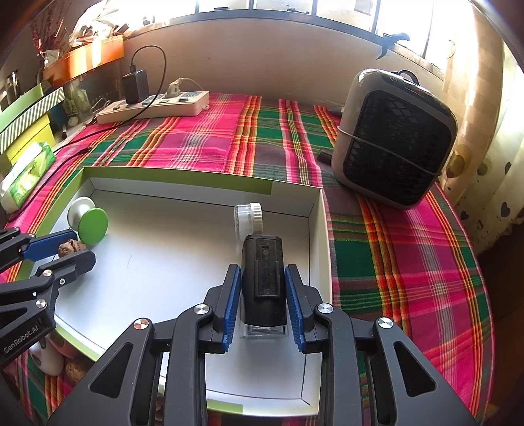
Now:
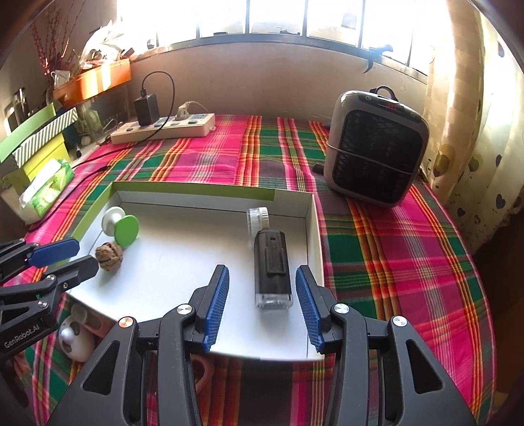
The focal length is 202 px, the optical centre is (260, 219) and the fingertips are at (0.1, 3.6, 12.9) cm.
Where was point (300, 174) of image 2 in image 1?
[303, 163]
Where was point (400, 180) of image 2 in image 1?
[421, 179]
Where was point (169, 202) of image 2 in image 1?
[147, 191]
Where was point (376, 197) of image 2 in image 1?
[391, 197]
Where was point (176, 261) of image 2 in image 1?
[148, 266]
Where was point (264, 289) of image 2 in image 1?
[251, 318]
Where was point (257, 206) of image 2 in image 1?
[248, 201]
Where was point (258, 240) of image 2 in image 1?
[247, 248]
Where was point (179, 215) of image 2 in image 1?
[156, 208]
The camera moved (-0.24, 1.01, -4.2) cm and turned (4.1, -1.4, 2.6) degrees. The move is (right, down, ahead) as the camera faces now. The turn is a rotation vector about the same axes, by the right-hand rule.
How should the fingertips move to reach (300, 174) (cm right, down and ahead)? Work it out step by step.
In image 1: (303, 163)
Lens distortion: small
Without the rotation = (303, 163) rotated by (-4.1, 1.4, -2.6) degrees = (305, 176)
Shift in x = 305 - 300 = 5 px, too small to triangulate
Depth ≈ 26.8 cm
Right of the camera ≈ 5.5 cm
Down from the camera ≈ -6.2 cm
From the fingertips = (right, down, depth) - fingertips = (5.5, -6.2, 26.8) - (0.1, 3.6, 12.9) = (5.4, -9.8, 13.9) cm
If I closed now, would that point be between the fingertips? no
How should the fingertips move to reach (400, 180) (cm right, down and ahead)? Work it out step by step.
In image 1: (421, 179)
Lens distortion: too large to triangulate
Depth ≈ 18.7 cm
Right of the camera ≈ 15.9 cm
Down from the camera ≈ -4.5 cm
From the fingertips = (right, down, depth) - fingertips = (15.9, -4.5, 18.7) - (0.1, 3.6, 12.9) = (15.8, -8.1, 5.8) cm
If I closed now, would that point be between the fingertips? no
